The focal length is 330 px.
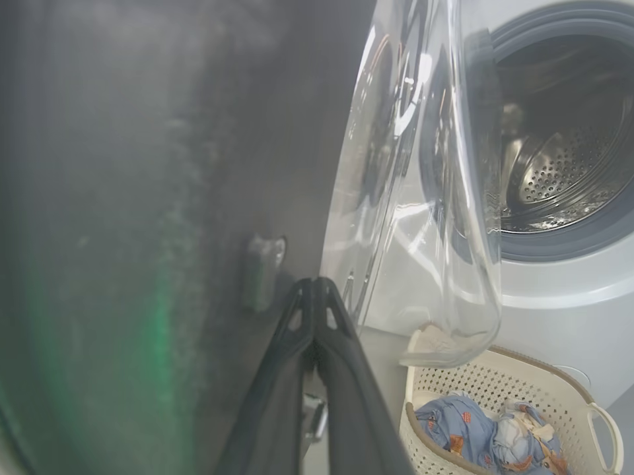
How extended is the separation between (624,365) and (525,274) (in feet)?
0.729

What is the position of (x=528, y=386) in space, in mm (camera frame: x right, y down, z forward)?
(362, 257, 549)

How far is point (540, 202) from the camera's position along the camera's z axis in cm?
46.9

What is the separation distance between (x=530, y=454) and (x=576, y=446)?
0.086 m

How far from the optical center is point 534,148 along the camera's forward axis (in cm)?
44.2

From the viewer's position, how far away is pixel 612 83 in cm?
36.0

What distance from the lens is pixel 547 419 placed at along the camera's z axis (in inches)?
20.68

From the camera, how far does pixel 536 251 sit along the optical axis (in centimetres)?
48.7

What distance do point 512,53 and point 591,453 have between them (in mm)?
549

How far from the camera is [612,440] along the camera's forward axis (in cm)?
42.4

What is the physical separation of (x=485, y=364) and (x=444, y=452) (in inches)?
8.60

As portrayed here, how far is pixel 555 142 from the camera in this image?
1.402ft

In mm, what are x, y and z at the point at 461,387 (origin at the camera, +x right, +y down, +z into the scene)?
(261, 273, 590)

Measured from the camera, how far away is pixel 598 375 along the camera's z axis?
0.527m

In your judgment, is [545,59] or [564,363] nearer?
[545,59]

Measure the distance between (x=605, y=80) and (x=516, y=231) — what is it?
0.740 ft

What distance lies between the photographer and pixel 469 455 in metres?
0.478

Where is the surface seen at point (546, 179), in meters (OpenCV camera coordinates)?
(0.329, -0.084, 0.455)

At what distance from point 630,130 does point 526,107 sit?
0.405 ft
